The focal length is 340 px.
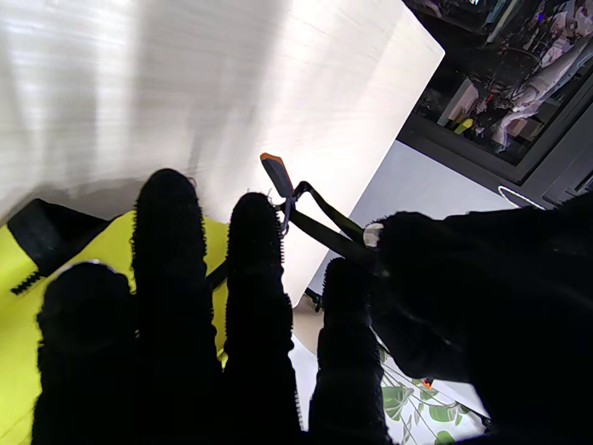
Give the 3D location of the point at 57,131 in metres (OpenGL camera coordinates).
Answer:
(-0.086, 0.033, -0.116)

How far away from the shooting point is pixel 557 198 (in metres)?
0.84

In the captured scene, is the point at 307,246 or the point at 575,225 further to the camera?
the point at 307,246

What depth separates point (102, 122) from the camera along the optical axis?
0.426ft

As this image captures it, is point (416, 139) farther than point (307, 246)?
Yes

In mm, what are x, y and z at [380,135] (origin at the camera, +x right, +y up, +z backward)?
(133, 138, -543)

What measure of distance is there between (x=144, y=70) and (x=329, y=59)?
166mm

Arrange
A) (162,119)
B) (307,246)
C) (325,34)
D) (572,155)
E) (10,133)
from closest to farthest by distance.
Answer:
1. (10,133)
2. (162,119)
3. (325,34)
4. (307,246)
5. (572,155)

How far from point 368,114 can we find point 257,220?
1.212ft

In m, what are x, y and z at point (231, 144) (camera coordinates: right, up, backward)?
(-0.041, 0.050, -0.214)

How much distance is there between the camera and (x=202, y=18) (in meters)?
0.14

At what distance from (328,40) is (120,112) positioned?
0.17 m

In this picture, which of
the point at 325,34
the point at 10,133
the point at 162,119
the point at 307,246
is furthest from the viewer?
the point at 307,246

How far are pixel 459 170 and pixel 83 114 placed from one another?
0.99m

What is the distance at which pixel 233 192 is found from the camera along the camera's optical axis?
9.78 inches

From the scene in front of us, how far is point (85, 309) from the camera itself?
7.2 centimetres

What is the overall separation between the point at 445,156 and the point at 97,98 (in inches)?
38.44

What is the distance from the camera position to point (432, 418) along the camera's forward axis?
861mm

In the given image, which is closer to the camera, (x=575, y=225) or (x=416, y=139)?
(x=575, y=225)

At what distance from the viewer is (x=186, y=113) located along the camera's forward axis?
0.542ft

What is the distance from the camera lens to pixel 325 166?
400mm

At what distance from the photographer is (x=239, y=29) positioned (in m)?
0.17

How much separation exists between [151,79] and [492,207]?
0.99 metres
